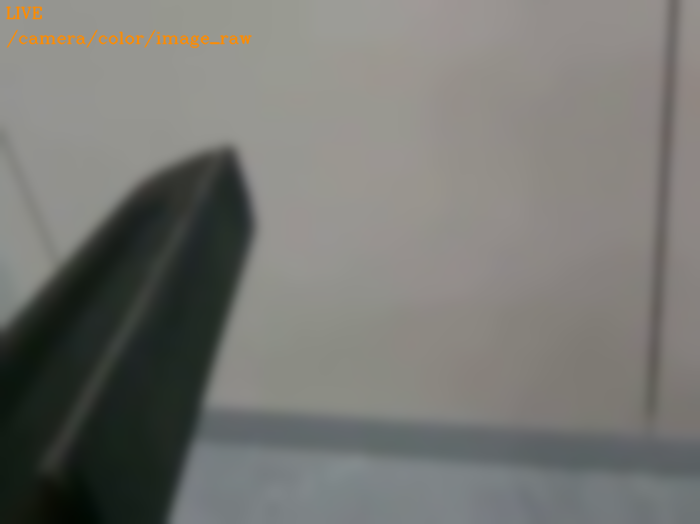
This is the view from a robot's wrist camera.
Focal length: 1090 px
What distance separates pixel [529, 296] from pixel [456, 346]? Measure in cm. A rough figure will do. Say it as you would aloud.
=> seven centimetres
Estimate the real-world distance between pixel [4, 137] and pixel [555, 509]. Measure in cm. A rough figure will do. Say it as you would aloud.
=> forty-eight centimetres
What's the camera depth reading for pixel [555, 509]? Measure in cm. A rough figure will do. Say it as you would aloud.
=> eighty-four centimetres
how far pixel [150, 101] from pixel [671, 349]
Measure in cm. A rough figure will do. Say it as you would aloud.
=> thirty-six centimetres
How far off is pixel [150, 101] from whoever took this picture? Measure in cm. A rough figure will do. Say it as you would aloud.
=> sixty-five centimetres
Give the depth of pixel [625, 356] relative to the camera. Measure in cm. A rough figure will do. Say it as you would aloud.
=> seventy centimetres
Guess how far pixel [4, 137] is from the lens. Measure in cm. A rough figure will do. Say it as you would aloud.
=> sixty-nine centimetres
